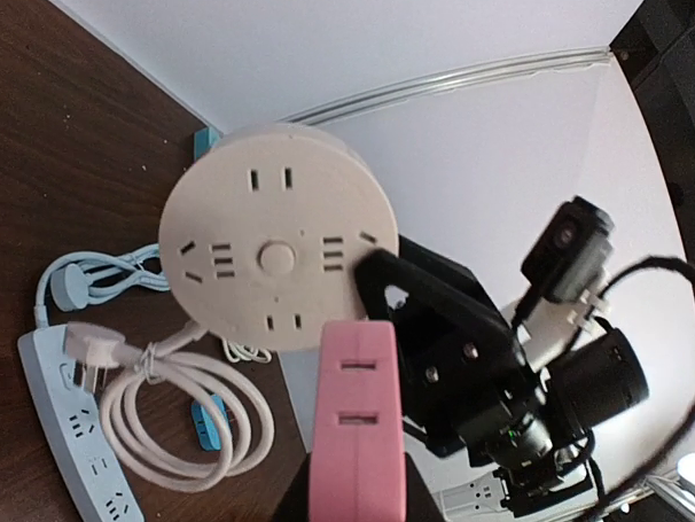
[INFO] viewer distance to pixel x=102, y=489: 211 mm
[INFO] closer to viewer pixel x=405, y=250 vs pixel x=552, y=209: pixel x=405, y=250
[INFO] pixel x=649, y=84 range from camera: 2047 mm
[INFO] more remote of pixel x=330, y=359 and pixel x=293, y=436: pixel x=293, y=436
